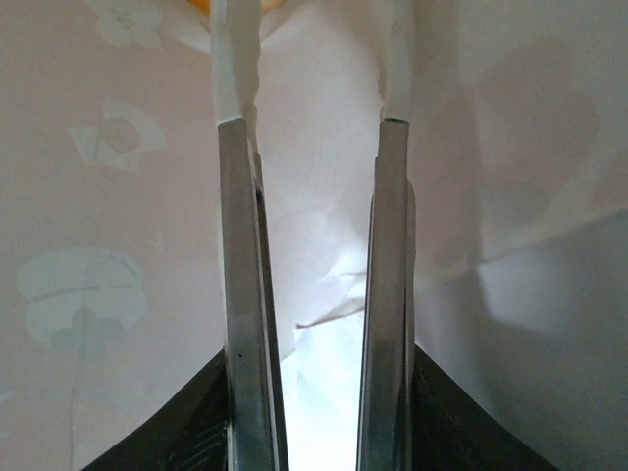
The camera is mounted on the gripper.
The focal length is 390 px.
Depth of the spot at pixel (277, 91) from the viewer? Answer in cm. Digits only.
Answer:
21.7
Can you tell how far the spot at pixel (626, 279) is from the camera? Answer in cm. Digits only.
Answer:
13.8
What's the z-distance of the spot at pixel (310, 98) from the camera? Answer in cm. Digits only.
Answer:
20.8
Is the spot at pixel (522, 417) in front of the spot at pixel (277, 160), as seen from the camera? Write 1 for yes and 0 for no.
Answer:
1
Which of the spot at pixel (626, 224) or the spot at pixel (290, 104) is the shorter distance from the camera?
Answer:
spot at pixel (626, 224)
Distance, the spot at pixel (310, 98) to the spot at pixel (522, 417)? Answer in cm. Digits only.
Answer:
18.1
How far is the spot at pixel (277, 91) from the spot at pixel (626, 279)? Answer in cm. Digits only.
Answer:
18.3
For the log: distance between the spot at pixel (626, 224) and the spot at pixel (277, 160)? Answer in cm. Digits only.
Answer:
16.2
